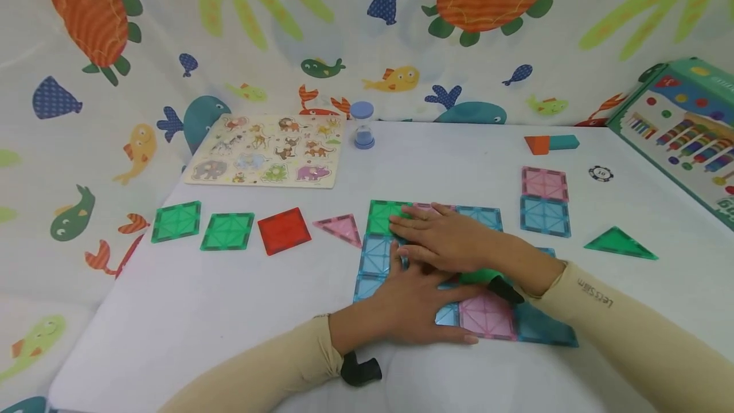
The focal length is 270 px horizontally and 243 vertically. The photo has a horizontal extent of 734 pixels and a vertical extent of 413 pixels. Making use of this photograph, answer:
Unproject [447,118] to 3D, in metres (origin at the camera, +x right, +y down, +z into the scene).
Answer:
(0.162, -0.216, 0.587)

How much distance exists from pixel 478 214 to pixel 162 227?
0.554 meters

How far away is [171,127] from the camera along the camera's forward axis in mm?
523

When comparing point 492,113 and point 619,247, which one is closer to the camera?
point 619,247

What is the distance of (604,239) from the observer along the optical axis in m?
0.428

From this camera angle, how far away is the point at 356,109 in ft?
1.572

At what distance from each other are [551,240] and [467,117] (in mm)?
326

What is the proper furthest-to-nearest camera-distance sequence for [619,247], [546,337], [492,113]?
1. [492,113]
2. [619,247]
3. [546,337]

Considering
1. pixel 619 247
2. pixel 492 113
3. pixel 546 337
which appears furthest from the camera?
pixel 492 113

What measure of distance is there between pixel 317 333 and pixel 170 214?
1.267 feet

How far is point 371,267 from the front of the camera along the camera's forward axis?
1.388 ft

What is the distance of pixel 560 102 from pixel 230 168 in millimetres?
669

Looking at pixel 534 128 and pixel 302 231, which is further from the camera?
pixel 534 128

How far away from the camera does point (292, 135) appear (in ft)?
1.916

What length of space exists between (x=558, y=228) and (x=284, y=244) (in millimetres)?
455

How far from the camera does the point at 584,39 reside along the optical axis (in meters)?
0.423

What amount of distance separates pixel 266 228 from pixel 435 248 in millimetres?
287

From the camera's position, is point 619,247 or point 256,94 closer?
point 619,247

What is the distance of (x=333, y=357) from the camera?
28.7cm

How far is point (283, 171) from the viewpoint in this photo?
20.88 inches

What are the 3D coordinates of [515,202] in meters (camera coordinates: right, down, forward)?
(0.254, -0.009, 0.479)

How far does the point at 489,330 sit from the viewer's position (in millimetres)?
366

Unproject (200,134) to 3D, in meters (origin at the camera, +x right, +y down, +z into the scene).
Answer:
(-0.379, -0.176, 0.588)
